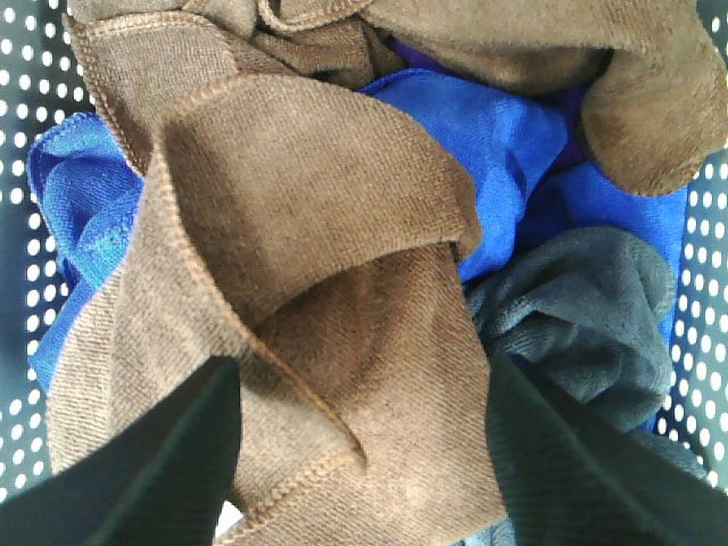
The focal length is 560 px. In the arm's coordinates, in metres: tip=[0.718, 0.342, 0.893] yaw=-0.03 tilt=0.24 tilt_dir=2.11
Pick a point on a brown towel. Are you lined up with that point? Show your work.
Brown towel: pixel (308, 286)
Where the gripper would land: (376, 342)
Gap right in the picture ≈ -0.017 m
Gap up in the picture ≈ 0.019 m
Picture right, in the arm's axes = (cos(yaw), sin(yaw)) = (cos(-0.03), sin(-0.03)) = (1.000, -0.030)
Picture up, in the arm's axes = (-sin(yaw), cos(yaw)) = (0.030, 1.000)
Move = gap right · picture right + gap up · picture up = -0.017 · (1.000, -0.030) + 0.019 · (0.030, 1.000) = (-0.016, 0.020) m
Goal = tip + move = (0.718, 0.342) + (-0.016, 0.020) = (0.702, 0.362) m
Length of the move = √((-0.016)² + 0.020²) = 0.026 m
Lined up (within 0.02 m)? 0.026 ≥ 0.02, so no
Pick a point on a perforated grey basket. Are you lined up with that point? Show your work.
Perforated grey basket: pixel (29, 92)
Where the gripper would land: (376, 342)
Gap right in the picture ≈ -0.130 m
Gap up in the picture ≈ 0.071 m
Picture right, in the arm's axes = (cos(yaw), sin(yaw)) = (cos(-0.03), sin(-0.03)) = (1.000, -0.030)
Picture up, in the arm's axes = (-sin(yaw), cos(yaw)) = (0.030, 1.000)
Move = gap right · picture right + gap up · picture up = -0.130 · (1.000, -0.030) + 0.071 · (0.030, 1.000) = (-0.128, 0.075) m
Goal = tip + move = (0.718, 0.342) + (-0.128, 0.075) = (0.590, 0.417) m
Length of the move = √((-0.128)² + 0.075²) = 0.148 m
Lined up (within 0.02 m)? 0.148 ≥ 0.02, so no
